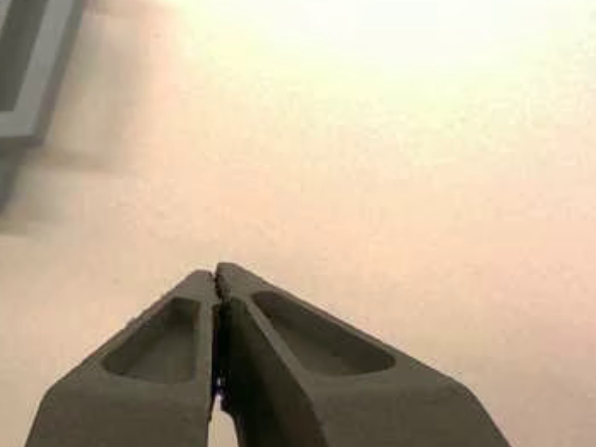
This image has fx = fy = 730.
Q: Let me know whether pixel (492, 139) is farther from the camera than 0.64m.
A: no
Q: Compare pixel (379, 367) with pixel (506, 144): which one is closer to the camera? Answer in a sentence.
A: Pixel (379, 367) is the nearer one.
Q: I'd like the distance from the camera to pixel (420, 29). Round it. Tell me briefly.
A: 0.48m or so.
